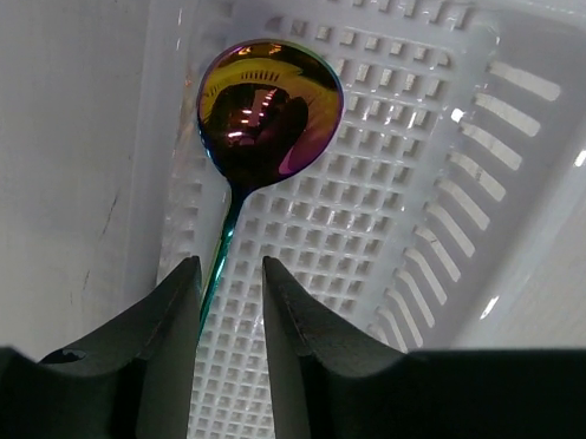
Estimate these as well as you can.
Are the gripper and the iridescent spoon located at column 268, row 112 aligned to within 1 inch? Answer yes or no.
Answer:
no
